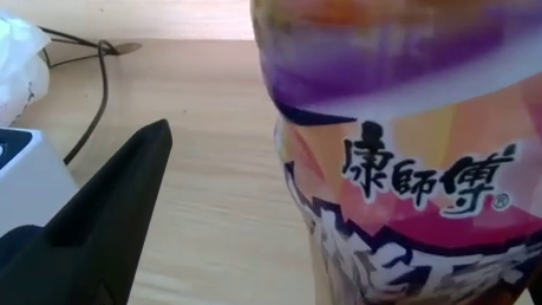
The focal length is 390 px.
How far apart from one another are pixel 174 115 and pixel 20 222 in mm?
180

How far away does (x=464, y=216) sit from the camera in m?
0.054

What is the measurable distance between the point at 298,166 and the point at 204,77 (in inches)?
15.46

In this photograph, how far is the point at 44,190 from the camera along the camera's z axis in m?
0.232

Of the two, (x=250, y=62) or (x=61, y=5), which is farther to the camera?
(x=61, y=5)

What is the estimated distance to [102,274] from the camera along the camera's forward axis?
0.081 m

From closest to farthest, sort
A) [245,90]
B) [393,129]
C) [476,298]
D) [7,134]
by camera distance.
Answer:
[393,129] → [476,298] → [7,134] → [245,90]

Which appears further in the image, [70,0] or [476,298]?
[70,0]

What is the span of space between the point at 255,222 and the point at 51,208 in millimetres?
121

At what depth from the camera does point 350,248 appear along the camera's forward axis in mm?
66

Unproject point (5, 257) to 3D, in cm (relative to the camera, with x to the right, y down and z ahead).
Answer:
(-13.8, 5.4, 21.1)

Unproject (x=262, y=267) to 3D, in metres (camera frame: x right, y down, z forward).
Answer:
(-0.004, 0.064, 0.219)

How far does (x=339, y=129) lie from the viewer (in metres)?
0.053

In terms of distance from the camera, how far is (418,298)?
0.225ft

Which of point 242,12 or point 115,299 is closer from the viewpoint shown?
point 115,299

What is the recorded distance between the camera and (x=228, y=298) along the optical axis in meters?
0.206

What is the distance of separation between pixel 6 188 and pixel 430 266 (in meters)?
0.221

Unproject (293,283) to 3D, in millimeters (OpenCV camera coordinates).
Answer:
(12, 69, 208)

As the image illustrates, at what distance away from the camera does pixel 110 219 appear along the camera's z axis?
0.282ft

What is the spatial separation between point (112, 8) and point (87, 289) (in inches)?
22.82

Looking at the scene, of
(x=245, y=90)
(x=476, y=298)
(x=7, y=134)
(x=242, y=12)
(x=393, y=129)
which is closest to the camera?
(x=393, y=129)

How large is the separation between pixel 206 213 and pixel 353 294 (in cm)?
19.4

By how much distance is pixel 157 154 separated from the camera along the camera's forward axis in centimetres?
11.2
